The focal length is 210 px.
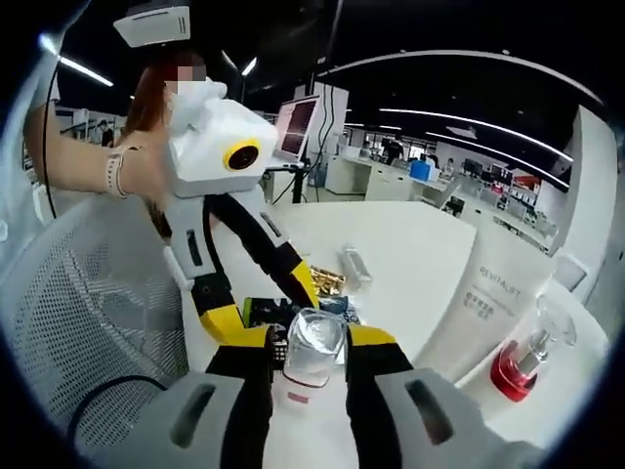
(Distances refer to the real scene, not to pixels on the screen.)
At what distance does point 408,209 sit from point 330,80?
4.44m

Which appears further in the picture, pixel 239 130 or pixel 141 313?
pixel 141 313

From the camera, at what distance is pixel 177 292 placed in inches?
9.75

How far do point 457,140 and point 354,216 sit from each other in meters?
5.51

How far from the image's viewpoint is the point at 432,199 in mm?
2320

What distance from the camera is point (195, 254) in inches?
4.67

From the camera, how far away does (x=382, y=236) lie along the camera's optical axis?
52.3 centimetres

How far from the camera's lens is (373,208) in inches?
29.78

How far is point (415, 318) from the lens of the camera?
25.9 cm

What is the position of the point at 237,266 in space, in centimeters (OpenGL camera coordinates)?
(-12.1, -5.3, -32.9)

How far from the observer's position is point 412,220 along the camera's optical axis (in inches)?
27.64

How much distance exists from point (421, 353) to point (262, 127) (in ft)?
0.66

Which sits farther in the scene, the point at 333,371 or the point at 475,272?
the point at 333,371

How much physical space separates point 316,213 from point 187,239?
1.671 ft

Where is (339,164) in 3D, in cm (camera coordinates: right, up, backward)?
(53.8, 128.0, -360.5)

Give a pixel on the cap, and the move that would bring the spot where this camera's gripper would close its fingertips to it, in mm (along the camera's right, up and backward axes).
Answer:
[312,342], offset (-10, 6, 42)

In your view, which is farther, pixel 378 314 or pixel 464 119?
pixel 464 119

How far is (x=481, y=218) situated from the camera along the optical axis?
162.1 centimetres
